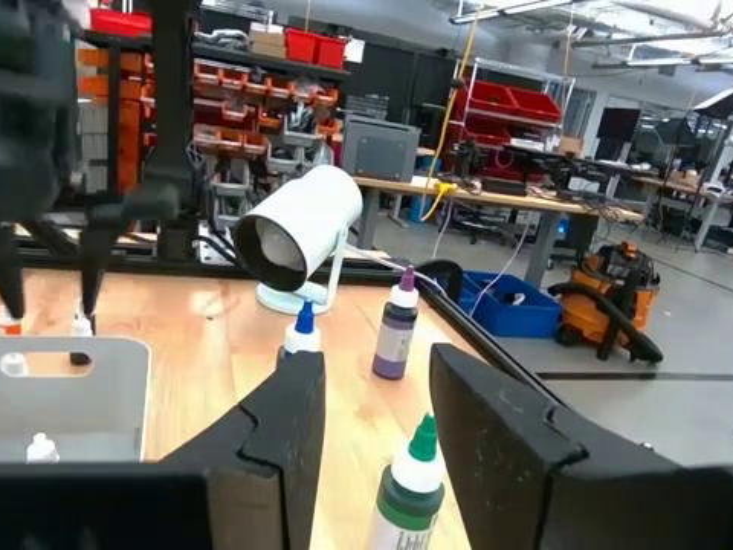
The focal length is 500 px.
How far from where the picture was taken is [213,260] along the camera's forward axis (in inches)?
26.83

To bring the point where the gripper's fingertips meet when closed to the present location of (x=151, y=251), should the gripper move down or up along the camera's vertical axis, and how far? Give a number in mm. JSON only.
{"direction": "up", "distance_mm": 52}

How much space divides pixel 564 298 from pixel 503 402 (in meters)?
2.883

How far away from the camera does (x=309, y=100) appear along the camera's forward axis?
2.057m

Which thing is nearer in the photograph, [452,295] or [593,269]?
[452,295]

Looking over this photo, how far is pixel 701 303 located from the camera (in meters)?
3.837

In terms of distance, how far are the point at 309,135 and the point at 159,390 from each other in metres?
1.821

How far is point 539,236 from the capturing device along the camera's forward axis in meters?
3.038

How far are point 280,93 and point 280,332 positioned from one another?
1.689 metres

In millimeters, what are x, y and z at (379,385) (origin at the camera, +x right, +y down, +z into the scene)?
(12, 110, 496)

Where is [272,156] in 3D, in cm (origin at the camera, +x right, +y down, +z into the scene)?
(-41.2, -51.6, 213.9)

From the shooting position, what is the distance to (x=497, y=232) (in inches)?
160.04

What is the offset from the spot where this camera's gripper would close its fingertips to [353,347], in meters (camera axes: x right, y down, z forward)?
(-0.018, 0.063, 0.453)

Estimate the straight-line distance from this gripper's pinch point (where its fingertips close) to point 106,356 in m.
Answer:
0.290

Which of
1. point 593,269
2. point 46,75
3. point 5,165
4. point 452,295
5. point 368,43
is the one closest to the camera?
point 5,165

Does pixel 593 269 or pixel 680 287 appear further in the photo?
pixel 680 287

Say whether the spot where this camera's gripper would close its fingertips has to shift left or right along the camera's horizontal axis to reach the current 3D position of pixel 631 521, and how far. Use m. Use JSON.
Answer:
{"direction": "right", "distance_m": 0.023}

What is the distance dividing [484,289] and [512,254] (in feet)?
3.960

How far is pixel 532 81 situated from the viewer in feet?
15.605

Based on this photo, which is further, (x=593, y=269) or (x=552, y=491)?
(x=593, y=269)

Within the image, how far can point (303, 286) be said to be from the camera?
0.635 metres

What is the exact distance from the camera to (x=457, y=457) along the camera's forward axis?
9.1 cm

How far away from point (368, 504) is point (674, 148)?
17.639ft

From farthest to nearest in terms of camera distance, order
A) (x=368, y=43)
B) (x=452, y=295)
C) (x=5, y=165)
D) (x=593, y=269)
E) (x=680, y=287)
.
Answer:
(x=680, y=287)
(x=368, y=43)
(x=593, y=269)
(x=452, y=295)
(x=5, y=165)

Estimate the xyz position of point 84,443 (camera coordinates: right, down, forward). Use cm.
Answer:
(-20.0, 12.0, 33.6)

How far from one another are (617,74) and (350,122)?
3.914 metres

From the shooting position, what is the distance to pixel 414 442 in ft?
0.854
